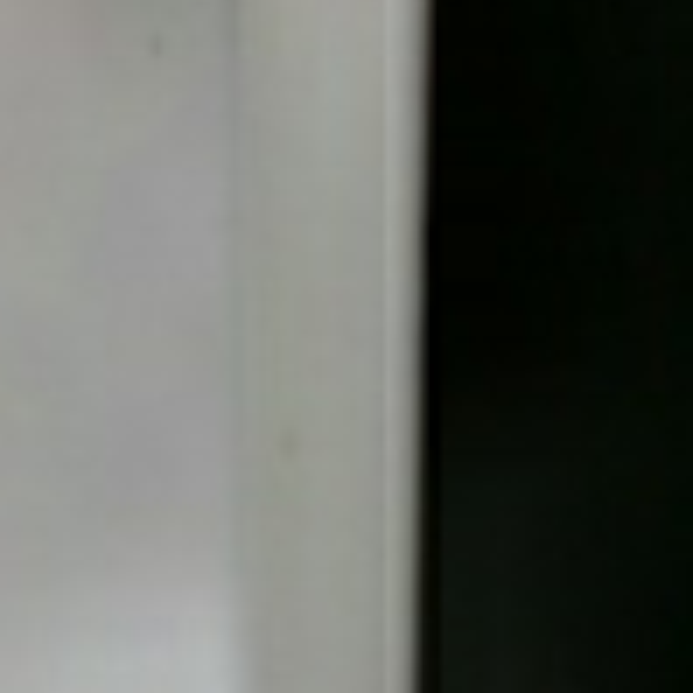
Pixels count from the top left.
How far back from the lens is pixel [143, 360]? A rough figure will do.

I'd say 8 centimeters.

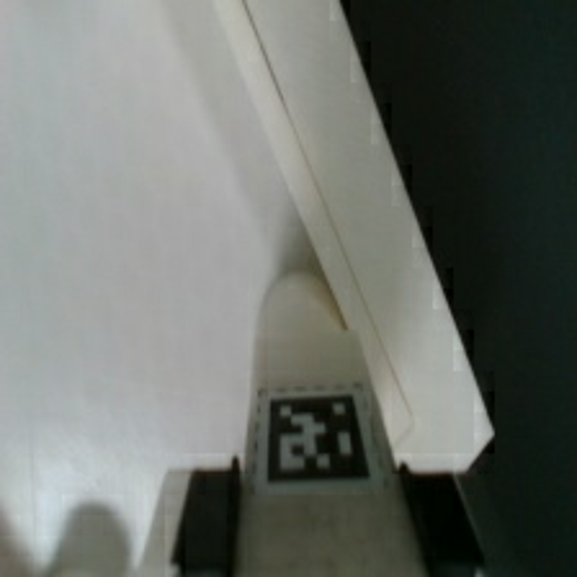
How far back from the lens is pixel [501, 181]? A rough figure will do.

I'd say 15 centimeters.

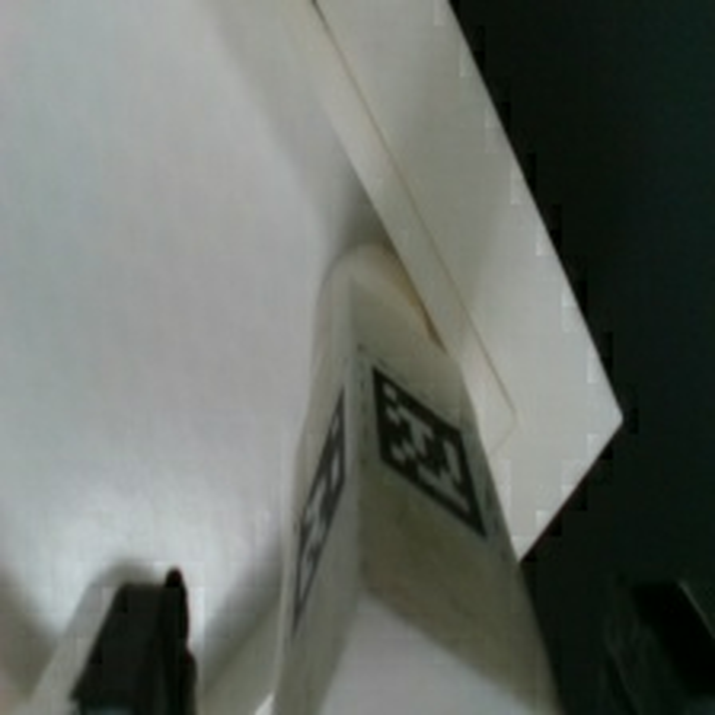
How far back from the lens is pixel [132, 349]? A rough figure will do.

I'd say 14 centimeters.

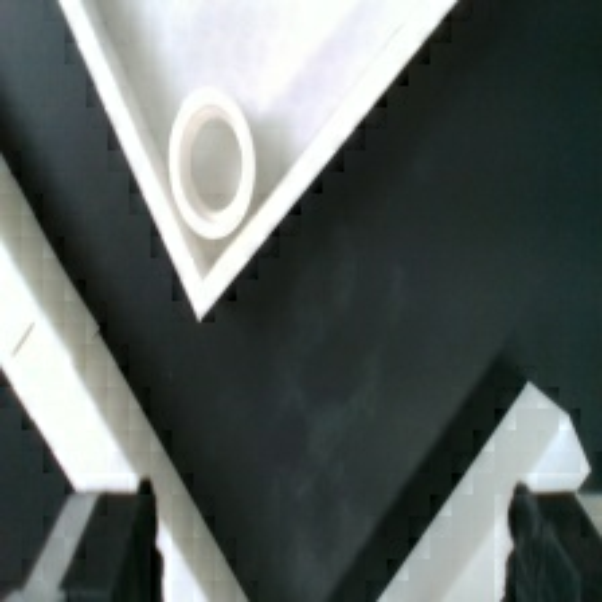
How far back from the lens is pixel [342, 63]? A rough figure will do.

I'd say 19 centimeters.

